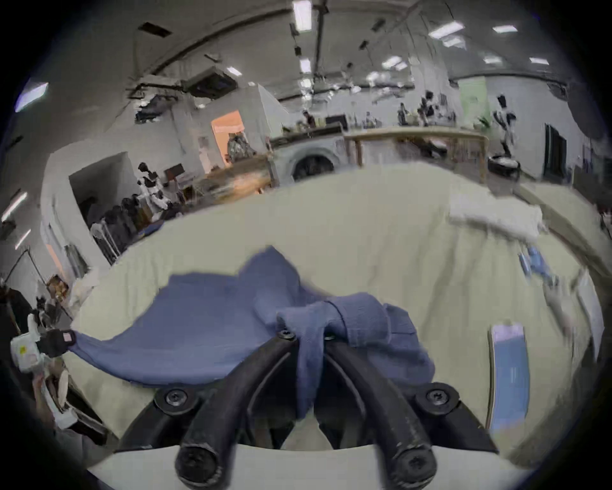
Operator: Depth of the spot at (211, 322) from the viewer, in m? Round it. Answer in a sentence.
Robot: Measured from the camera, the spot at (211, 322) is 0.27 meters away.
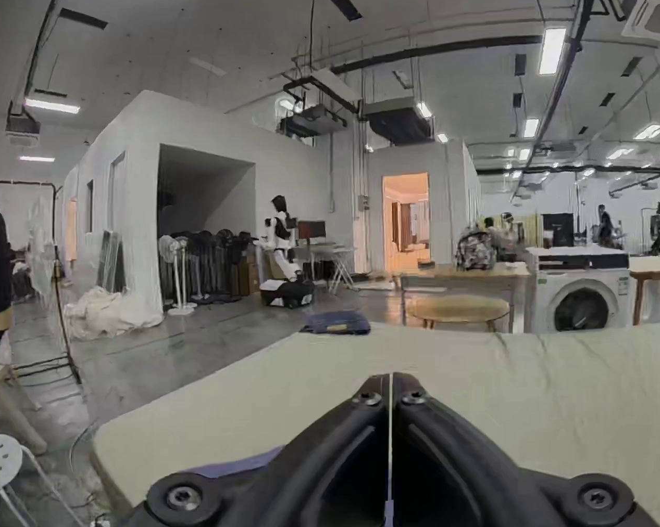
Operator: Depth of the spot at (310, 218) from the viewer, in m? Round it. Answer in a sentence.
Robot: Measured from the camera, the spot at (310, 218) is 6.42 meters away.
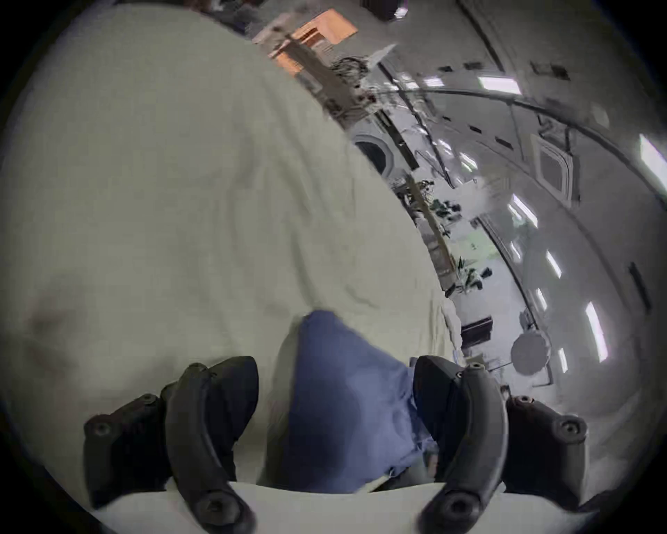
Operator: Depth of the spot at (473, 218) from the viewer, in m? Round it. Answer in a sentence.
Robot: Measured from the camera, the spot at (473, 218) is 6.01 meters away.
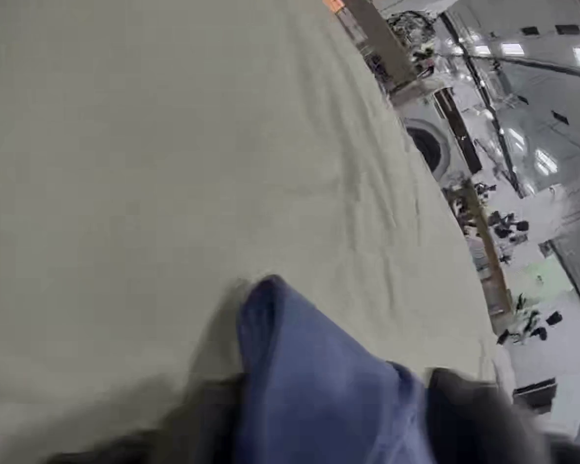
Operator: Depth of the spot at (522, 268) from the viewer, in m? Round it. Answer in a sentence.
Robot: Measured from the camera, the spot at (522, 268) is 4.36 meters away.
